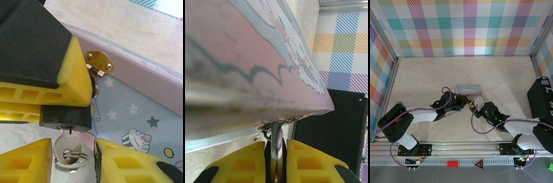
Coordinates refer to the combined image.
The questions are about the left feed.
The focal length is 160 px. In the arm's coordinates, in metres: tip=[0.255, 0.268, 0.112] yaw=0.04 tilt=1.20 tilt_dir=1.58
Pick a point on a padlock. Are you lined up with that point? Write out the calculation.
Padlock: pixel (66, 117)
Spot straight below the gripper: (72, 146)
Offset right in the picture: about -0.005 m
Offset up in the picture: about 0.011 m
Picture right, in the arm's axes = (cos(yaw), sin(yaw)) = (cos(0.04), sin(0.04)) = (0.999, 0.040)
Picture up, in the arm's axes = (-sin(yaw), cos(yaw)) = (-0.040, 0.999)
Move = offset right * picture right + offset up * picture up = -0.005 * (0.999, 0.040) + 0.011 * (-0.040, 0.999) = (-0.005, 0.011) m
New position = tip + move = (0.255, 0.268) + (-0.005, 0.011) = (0.250, 0.279) m
Distance to move = sqrt((-0.005)^2 + 0.011^2) = 0.012 m
Lined up (within 0.02 m)? 0.012 < 0.02, so yes
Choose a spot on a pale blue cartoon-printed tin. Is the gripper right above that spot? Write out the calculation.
Pale blue cartoon-printed tin: pixel (137, 110)
Spot straight below the gripper: (72, 146)
Offset right in the picture: about 0.041 m
Offset up in the picture: about 0.020 m
Picture right, in the arm's axes = (cos(yaw), sin(yaw)) = (cos(0.04), sin(0.04)) = (0.999, 0.040)
Picture up, in the arm's axes = (-sin(yaw), cos(yaw)) = (-0.040, 0.999)
Move = offset right * picture right + offset up * picture up = 0.041 * (0.999, 0.040) + 0.020 * (-0.040, 0.999) = (0.040, 0.022) m
New position = tip + move = (0.255, 0.268) + (0.040, 0.022) = (0.295, 0.290) m
Distance to move = sqrt(0.040^2 + 0.022^2) = 0.046 m
Lined up (within 0.02 m)? 0.046 >= 0.02, so no
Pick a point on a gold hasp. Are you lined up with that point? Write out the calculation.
Gold hasp: pixel (99, 64)
Spot straight below the gripper: (72, 146)
Offset right in the picture: about 0.018 m
Offset up in the picture: about 0.051 m
Picture right, in the arm's axes = (cos(yaw), sin(yaw)) = (cos(0.04), sin(0.04)) = (0.999, 0.040)
Picture up, in the arm's axes = (-sin(yaw), cos(yaw)) = (-0.040, 0.999)
Move = offset right * picture right + offset up * picture up = 0.018 * (0.999, 0.040) + 0.051 * (-0.040, 0.999) = (0.016, 0.052) m
New position = tip + move = (0.255, 0.268) + (0.016, 0.052) = (0.271, 0.320) m
Distance to move = sqrt(0.016^2 + 0.052^2) = 0.054 m
Lined up (within 0.02 m)? 0.054 >= 0.02, so no
